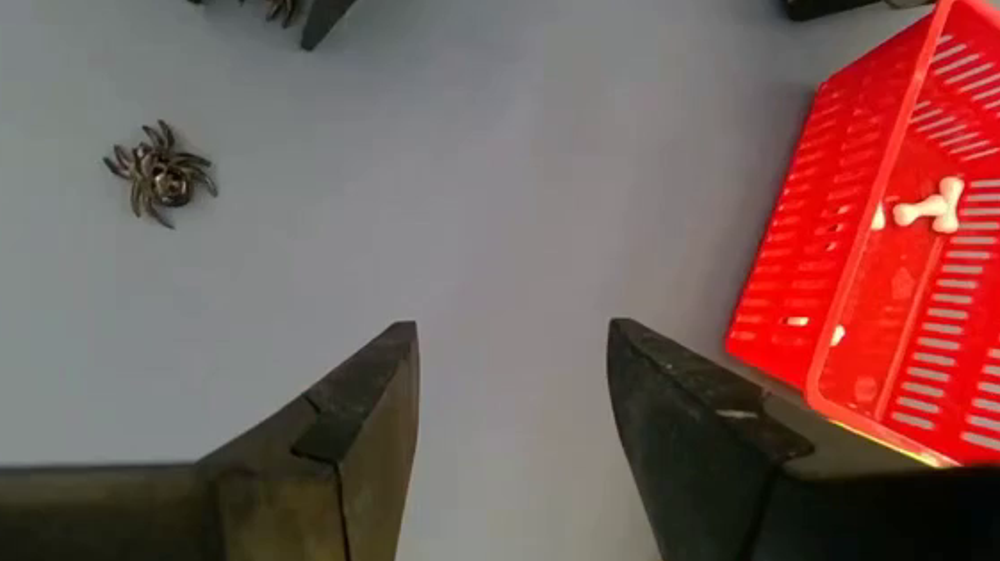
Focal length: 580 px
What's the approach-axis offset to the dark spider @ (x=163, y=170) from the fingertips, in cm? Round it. 9
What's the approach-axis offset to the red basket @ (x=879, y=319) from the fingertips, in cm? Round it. 13
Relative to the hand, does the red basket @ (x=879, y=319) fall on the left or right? right
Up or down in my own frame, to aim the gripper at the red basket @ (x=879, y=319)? down
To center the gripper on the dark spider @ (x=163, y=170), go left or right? left
